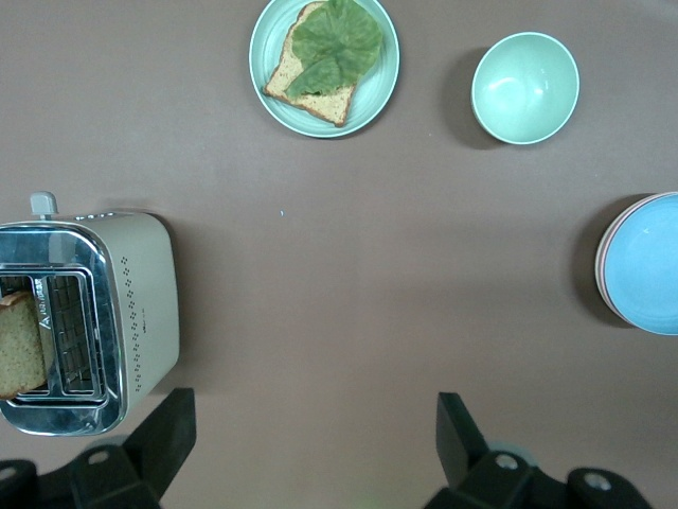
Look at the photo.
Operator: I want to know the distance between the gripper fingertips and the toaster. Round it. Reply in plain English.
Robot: Around 37 centimeters, I'd say.
